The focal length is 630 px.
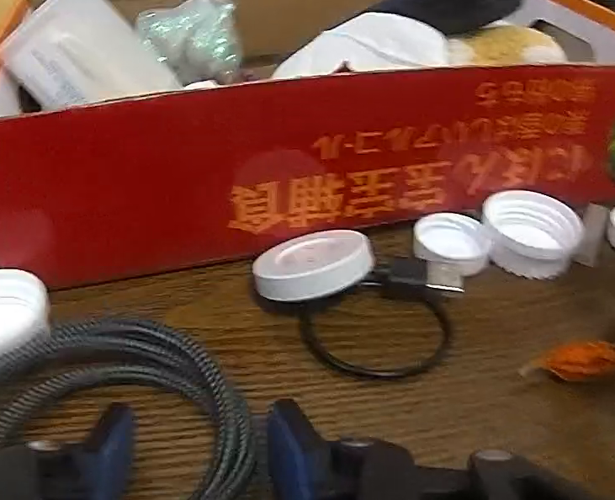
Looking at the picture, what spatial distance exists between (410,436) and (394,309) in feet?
0.175

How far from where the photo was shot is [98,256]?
213mm

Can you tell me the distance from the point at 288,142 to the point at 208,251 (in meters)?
0.050

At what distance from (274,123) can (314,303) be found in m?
0.062

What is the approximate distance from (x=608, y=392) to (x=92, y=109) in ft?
0.607

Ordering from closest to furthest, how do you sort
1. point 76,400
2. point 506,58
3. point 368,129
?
point 76,400 < point 368,129 < point 506,58

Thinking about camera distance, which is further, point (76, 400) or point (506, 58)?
point (506, 58)

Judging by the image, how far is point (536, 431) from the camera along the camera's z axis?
17.2cm

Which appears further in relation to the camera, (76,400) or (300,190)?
(300,190)

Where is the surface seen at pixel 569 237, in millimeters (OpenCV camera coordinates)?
(103, -5, 231)

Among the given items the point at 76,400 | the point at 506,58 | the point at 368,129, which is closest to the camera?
the point at 76,400

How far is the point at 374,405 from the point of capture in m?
0.180

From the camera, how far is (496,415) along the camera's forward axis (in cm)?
17.7

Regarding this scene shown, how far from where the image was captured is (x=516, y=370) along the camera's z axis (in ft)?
0.629

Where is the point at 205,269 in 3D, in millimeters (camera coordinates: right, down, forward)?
(-37, 7, 230)

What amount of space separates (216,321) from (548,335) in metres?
0.114

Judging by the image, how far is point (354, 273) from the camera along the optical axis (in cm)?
20.0

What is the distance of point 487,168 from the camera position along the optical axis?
0.792 feet

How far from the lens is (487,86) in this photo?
0.715 feet

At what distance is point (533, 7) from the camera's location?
0.374m

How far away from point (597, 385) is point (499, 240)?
67 mm

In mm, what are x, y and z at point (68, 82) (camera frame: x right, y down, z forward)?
(-98, -71, 243)
